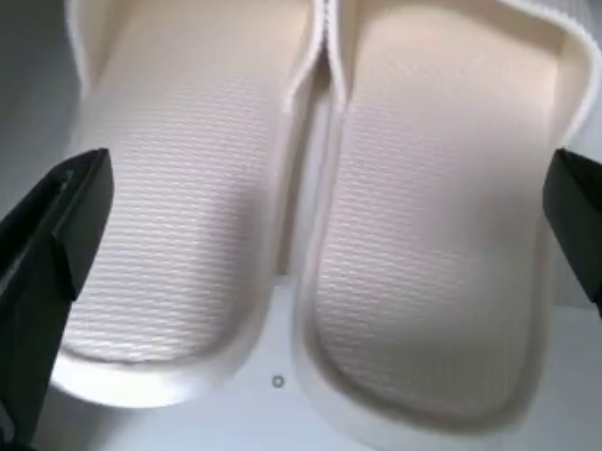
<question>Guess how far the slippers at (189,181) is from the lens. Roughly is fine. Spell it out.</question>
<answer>Eighteen centimetres</answer>
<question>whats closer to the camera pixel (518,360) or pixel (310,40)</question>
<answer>Pixel (518,360)</answer>
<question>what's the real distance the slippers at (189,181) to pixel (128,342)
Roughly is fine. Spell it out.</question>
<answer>Five centimetres</answer>
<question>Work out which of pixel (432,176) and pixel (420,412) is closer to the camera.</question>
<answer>Pixel (420,412)</answer>
